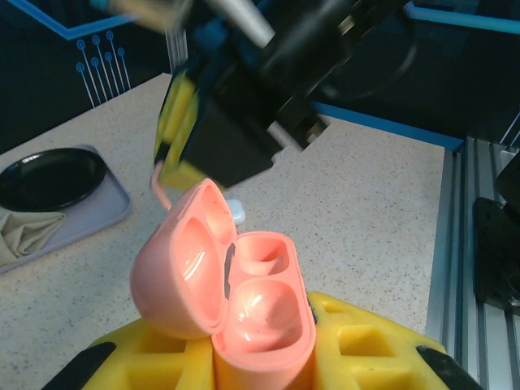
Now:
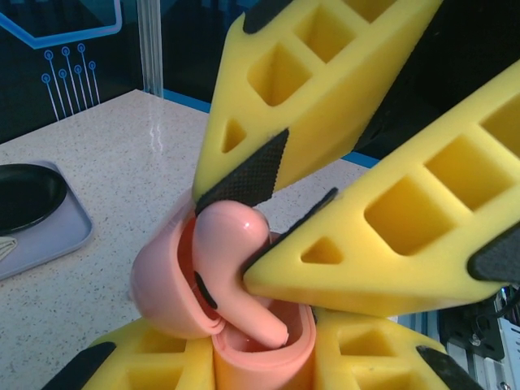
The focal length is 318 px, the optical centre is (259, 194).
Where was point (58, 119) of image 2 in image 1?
[93, 105]
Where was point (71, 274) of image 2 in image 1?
[114, 244]
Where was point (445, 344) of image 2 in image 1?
[482, 304]
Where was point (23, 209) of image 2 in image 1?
[68, 188]
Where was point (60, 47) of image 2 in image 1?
[90, 36]
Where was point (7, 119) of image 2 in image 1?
[49, 108]
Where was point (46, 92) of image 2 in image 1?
[81, 80]
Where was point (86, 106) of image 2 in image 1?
[118, 92]
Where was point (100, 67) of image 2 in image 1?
[128, 53]
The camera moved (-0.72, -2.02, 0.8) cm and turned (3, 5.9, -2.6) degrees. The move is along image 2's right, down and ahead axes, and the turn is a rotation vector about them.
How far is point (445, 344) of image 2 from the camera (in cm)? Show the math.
Same point in image 1: (482, 304)
Lens distortion: small
With the camera's turn undone = (482, 304) rotated by (-3, -5.9, 2.6) degrees = (435, 324)
Disparity in y = 324 − 344 = -20 px
Pixels from centre = 324 − 194 = 130 px
Depth = (focal length × move down − pixels from centre × move ahead) ÷ disparity = (318 × (-2.02) − 130 × 0.8) ÷ (-20) = (-642.36 − 104) ÷ (-20) = -746.36 ÷ (-20) = 37.3 cm
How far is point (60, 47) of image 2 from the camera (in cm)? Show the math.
Same point in image 1: (90, 36)
Lens distortion: small
With the camera's turn undone = (90, 36) rotated by (-3, -5.9, 2.6) degrees = (58, 39)
Disparity in y = 39 − 47 = -8 px, too small to triangulate
Depth ≈ 60.3 cm
